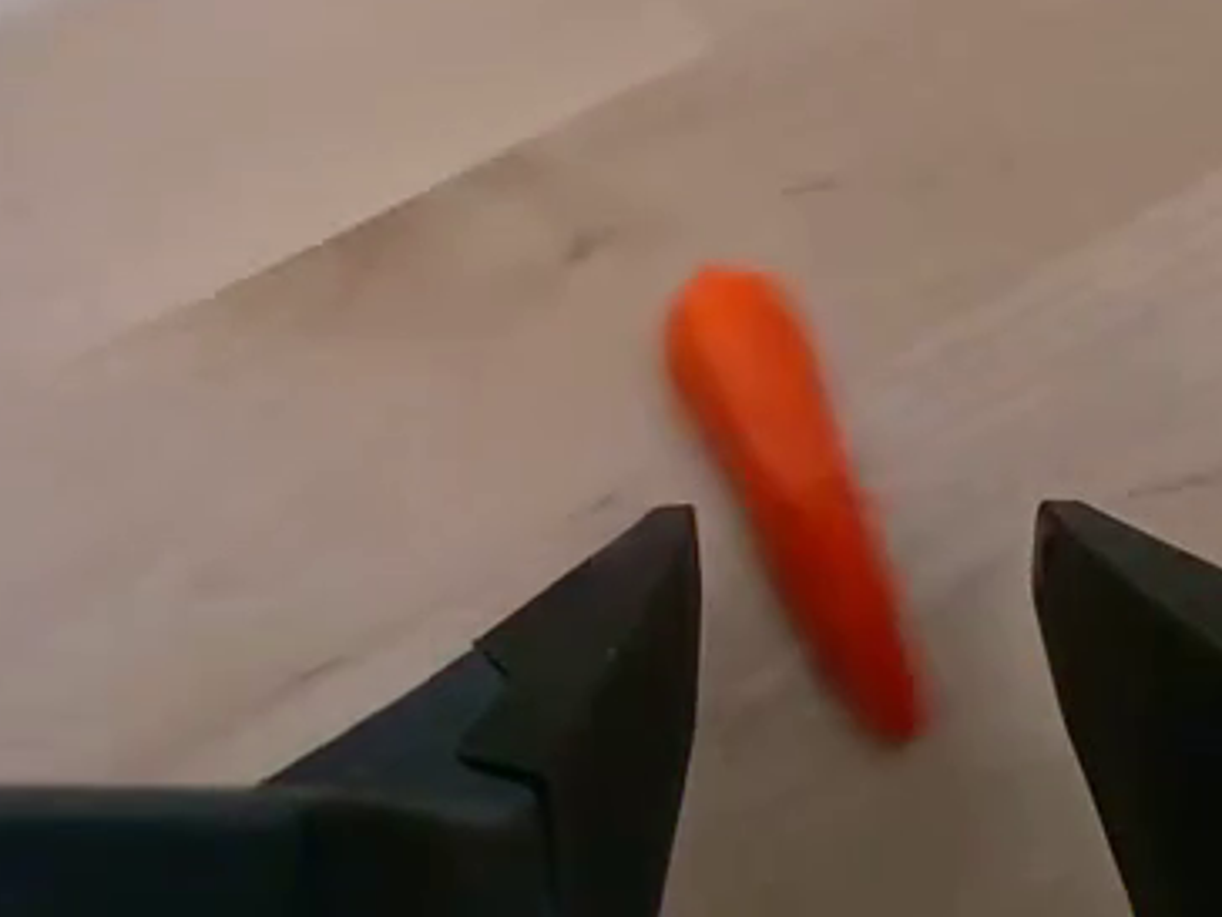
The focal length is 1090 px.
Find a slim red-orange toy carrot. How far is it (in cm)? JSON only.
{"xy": [740, 344], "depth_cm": 12.4}
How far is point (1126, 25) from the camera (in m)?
0.151
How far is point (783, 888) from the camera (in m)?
0.113
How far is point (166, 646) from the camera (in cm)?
11.5
